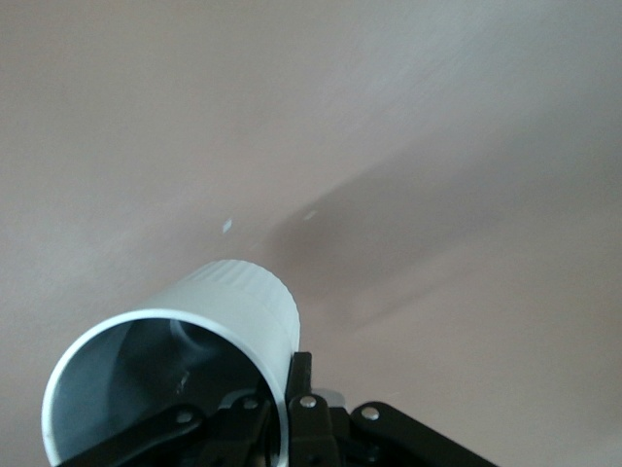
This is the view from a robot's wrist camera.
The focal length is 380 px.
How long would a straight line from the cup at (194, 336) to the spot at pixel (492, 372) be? 0.244m
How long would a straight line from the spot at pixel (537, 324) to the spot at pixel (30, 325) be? 0.414m
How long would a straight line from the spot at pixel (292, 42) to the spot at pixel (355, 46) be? 0.044m
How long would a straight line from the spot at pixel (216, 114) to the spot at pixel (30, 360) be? 0.261m
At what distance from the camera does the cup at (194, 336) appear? 0.205m
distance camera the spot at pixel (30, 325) 0.308m
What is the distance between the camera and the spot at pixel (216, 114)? 0.269m
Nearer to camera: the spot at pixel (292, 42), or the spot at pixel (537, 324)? The spot at pixel (292, 42)
